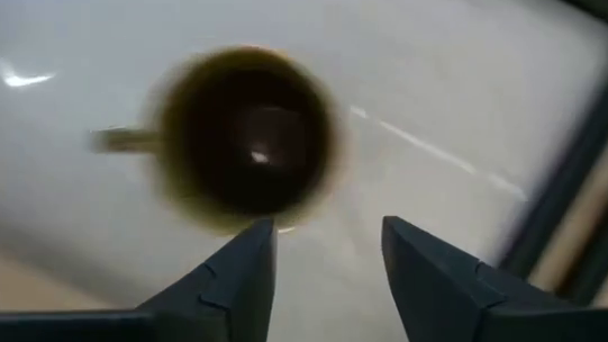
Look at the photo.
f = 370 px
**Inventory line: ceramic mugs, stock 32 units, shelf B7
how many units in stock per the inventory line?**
32 units

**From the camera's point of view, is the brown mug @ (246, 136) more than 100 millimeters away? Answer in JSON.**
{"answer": true}

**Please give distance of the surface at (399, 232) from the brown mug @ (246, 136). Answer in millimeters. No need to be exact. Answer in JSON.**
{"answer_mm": 212}

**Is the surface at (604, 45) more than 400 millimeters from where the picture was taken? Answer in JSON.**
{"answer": false}

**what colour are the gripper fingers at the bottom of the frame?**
Black or dark grey

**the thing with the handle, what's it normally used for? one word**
Drinking

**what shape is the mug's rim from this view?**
The rim looks round.

